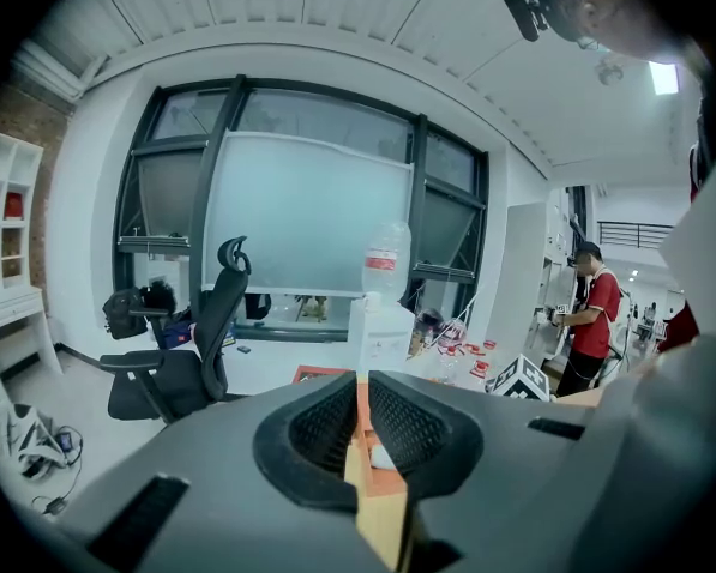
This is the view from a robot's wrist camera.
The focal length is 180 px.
Find the depth of the spot at x=214, y=234.
Answer: approx. 1121 mm
Find the depth of the spot at x=385, y=199.
Answer: approx. 1452 mm
Find the depth of the spot at x=234, y=182.
Answer: approx. 1088 mm
Find the depth of the spot at x=337, y=216.
Answer: approx. 1370 mm
Find the depth of the spot at x=399, y=353.
Answer: approx. 1002 mm
Find the depth of the spot at x=511, y=222.
Answer: approx. 1397 mm
distance the spot at x=399, y=353 and the spot at x=337, y=216
Answer: approx. 1086 mm
